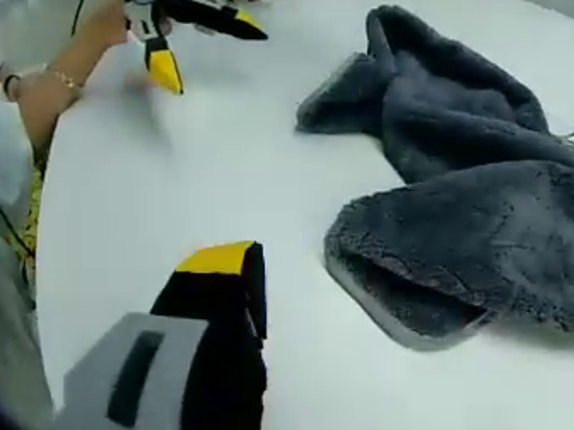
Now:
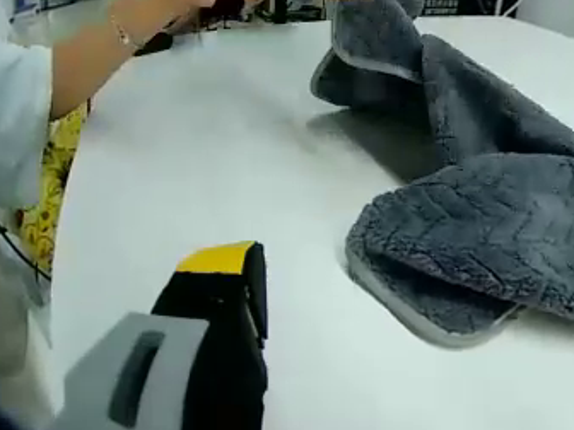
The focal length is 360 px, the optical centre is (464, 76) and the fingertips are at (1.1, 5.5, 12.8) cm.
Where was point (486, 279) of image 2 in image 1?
[455, 287]
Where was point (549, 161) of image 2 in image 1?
[528, 169]
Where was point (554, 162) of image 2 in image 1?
[533, 171]
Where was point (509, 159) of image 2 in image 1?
[487, 167]
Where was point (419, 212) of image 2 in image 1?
[394, 216]
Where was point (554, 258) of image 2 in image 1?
[528, 266]
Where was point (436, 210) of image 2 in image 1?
[412, 215]
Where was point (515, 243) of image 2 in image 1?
[486, 251]
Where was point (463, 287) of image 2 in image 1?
[435, 291]
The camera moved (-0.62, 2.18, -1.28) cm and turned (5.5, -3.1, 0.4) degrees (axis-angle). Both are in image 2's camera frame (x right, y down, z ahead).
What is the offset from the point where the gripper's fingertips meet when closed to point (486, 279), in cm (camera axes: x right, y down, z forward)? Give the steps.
In image 1: (455, 287)
Lens distortion: too large to triangulate
Depth by eye ≈ 18.2 cm
Right of the camera ≈ 1.3 cm
Down from the camera ≈ 11.6 cm
Offset = (right, down, depth) - fingertips = (1.3, 11.6, 18.2) - (1.1, 5.5, 12.8) = (0.2, 6.1, 5.4) cm
Between the fingers? no
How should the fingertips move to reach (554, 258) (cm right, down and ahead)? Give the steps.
In image 1: (528, 266)
Lens distortion: noticeable, but triangulation still works here
With the camera's turn undone = (528, 266) rotated by (-5.5, 3.1, -0.4) degrees = (554, 315)
Shift in y = 315 - 258 = 57 px
Pixels from centre = 315 - 76 = 239 px
Depth = (focal length * move down - pixels from centre * move ahead) / shift = (360 * 2.18 - 239 * (-1.28)) / 57 = (784.8 - (-305.92)) / 57 = 1090.72 / 57 = 19.1 cm
Right of the camera ≈ 5.4 cm
Down from the camera ≈ 10.9 cm
Offset = (right, down, depth) - fingertips = (5.4, 10.9, 19.1) - (1.1, 5.5, 12.8) = (4.3, 5.4, 6.3) cm
Between the fingers? no
